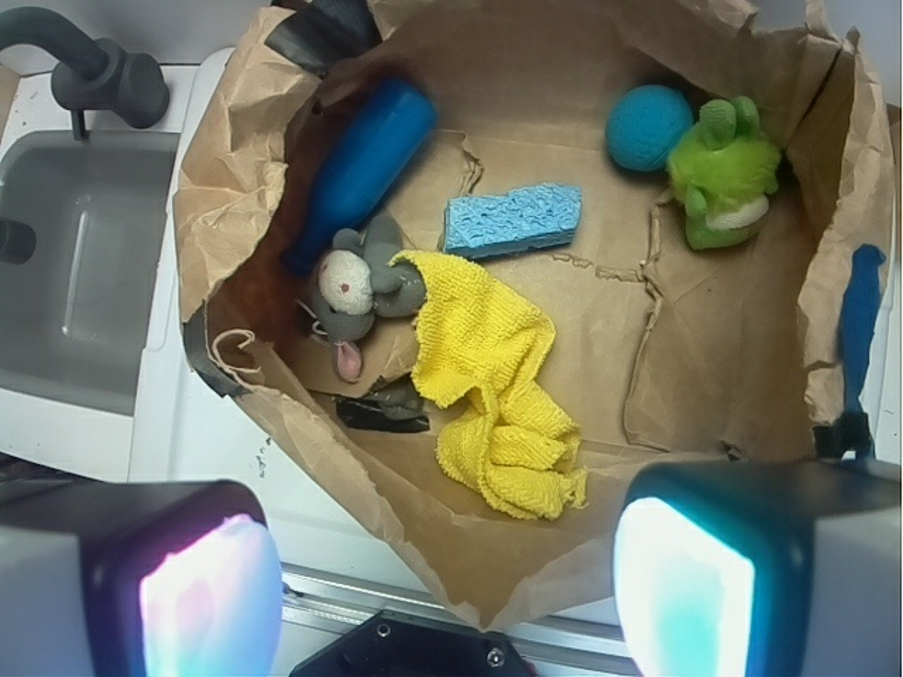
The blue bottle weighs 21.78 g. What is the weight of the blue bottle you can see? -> The blue bottle weighs 21.78 g.
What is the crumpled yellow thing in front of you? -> A yellow cloth.
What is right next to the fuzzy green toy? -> A blue ball.
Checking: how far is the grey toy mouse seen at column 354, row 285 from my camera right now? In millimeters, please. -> 206
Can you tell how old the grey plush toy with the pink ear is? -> No, I can't tell its age.
